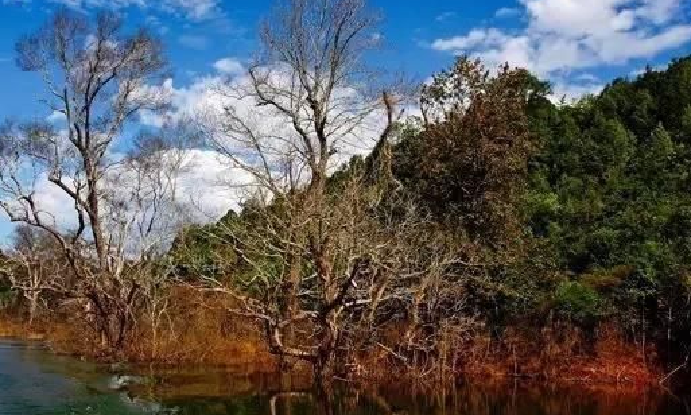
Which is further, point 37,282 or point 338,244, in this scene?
point 37,282

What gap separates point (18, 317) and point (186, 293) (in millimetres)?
25238

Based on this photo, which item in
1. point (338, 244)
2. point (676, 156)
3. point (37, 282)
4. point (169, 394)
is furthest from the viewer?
point (676, 156)

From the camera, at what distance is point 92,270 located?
31.9m

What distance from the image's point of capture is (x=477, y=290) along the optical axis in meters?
26.2

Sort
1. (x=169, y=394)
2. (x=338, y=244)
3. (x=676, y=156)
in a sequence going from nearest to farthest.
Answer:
1. (x=169, y=394)
2. (x=338, y=244)
3. (x=676, y=156)

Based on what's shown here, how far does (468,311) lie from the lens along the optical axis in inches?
1050

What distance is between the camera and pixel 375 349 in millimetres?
24364

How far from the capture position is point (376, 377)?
24028 mm

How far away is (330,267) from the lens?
2291 centimetres

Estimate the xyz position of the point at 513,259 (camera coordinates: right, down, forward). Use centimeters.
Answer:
(551, 170, 2607)

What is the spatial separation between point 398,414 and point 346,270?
21.7 ft

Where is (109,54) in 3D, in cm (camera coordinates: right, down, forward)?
(-928, -602, 3059)

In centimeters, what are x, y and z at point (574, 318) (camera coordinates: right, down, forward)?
(722, 351, 2523)

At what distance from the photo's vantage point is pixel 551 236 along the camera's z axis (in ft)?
102

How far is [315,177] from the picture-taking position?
27.6 metres

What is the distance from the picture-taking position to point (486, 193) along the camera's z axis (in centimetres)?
2645

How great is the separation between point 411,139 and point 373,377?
31.2 feet

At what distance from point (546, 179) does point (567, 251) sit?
37.8 feet

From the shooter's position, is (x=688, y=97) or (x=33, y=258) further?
(x=688, y=97)

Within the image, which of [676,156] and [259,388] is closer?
[259,388]

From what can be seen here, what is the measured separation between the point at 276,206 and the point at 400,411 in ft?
36.0

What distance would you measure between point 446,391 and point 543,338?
4926 millimetres
